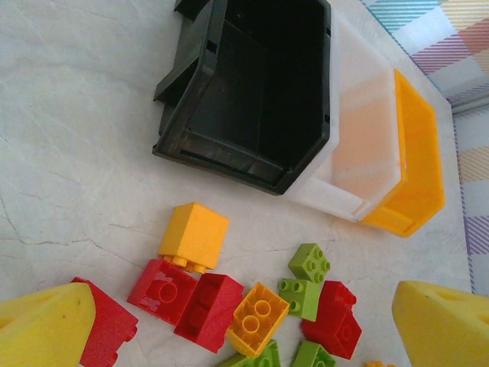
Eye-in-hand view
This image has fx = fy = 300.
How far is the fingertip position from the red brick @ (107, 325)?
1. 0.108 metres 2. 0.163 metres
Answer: 1.
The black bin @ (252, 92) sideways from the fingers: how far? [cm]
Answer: Right: 1.2 centimetres
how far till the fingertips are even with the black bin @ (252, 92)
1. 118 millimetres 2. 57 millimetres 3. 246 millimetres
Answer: 3.
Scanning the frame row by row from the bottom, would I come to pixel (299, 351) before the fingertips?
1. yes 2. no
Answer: 1.
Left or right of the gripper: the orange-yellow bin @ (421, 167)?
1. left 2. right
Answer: 2.
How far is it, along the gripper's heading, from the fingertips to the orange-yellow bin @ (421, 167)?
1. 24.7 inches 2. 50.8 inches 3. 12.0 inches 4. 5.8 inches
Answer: 3.
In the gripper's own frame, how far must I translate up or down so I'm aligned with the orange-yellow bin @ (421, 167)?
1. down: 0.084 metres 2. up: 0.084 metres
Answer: 1.
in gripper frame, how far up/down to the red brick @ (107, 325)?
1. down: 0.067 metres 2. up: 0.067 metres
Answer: 1.
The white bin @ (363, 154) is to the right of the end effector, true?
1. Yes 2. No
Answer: 1.
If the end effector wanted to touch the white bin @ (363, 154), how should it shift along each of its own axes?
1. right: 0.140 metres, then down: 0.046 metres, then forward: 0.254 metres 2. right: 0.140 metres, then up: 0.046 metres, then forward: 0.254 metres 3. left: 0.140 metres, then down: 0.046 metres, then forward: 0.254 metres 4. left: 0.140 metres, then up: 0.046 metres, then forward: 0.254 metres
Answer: 1.
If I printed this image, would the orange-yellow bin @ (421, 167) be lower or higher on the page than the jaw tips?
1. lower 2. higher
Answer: 2.
